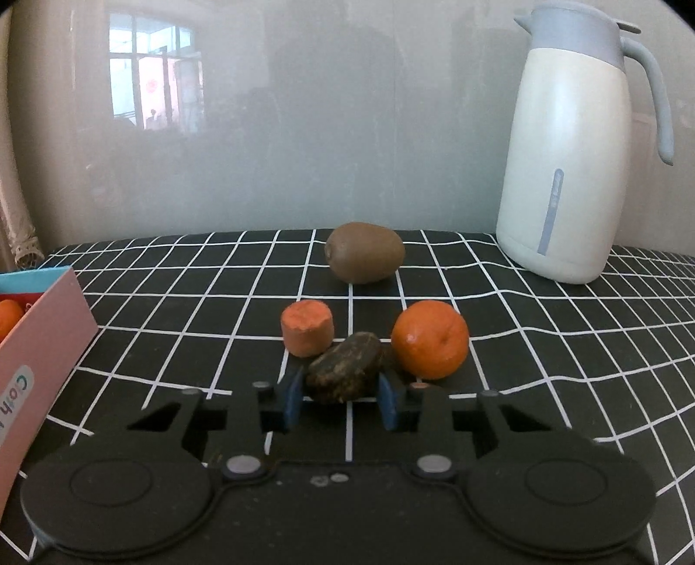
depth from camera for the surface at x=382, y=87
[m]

0.285 m

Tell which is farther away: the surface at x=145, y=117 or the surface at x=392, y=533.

the surface at x=145, y=117

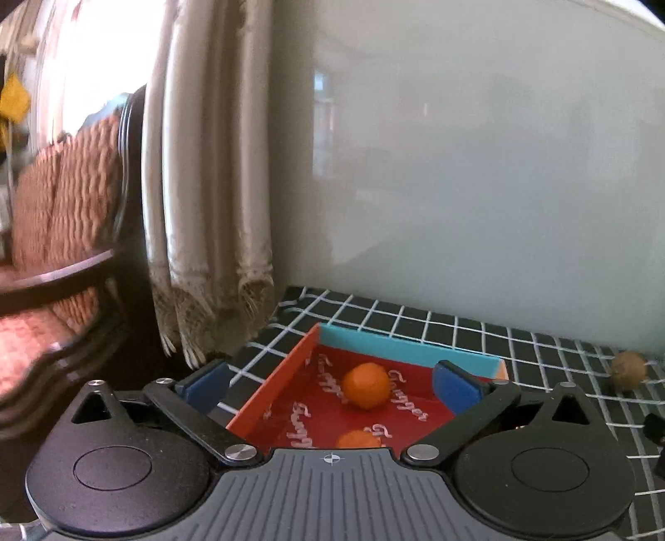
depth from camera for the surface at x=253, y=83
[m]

0.376 m

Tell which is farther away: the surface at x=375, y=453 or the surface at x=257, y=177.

the surface at x=257, y=177

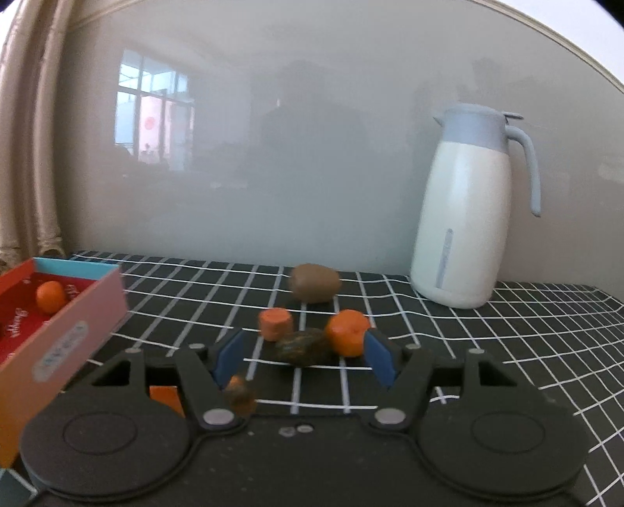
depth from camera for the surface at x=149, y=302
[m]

0.314 m

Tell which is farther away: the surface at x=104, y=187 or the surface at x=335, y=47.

the surface at x=104, y=187

